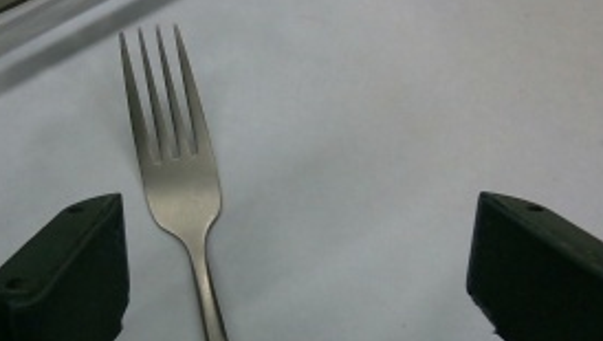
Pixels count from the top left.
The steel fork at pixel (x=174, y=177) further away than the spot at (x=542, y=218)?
yes

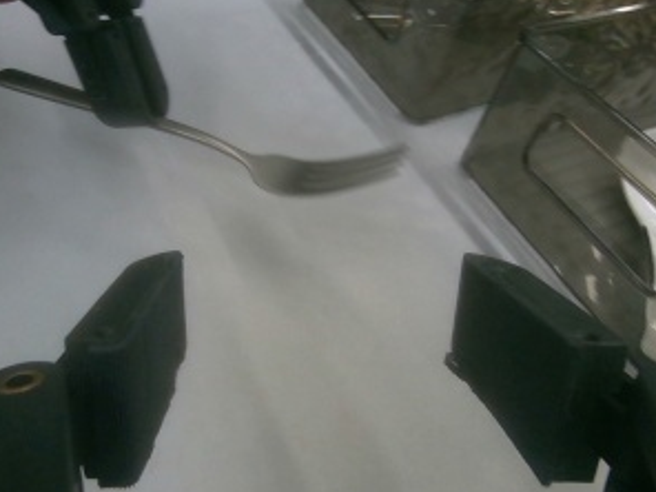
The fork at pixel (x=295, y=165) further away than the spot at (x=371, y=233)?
no

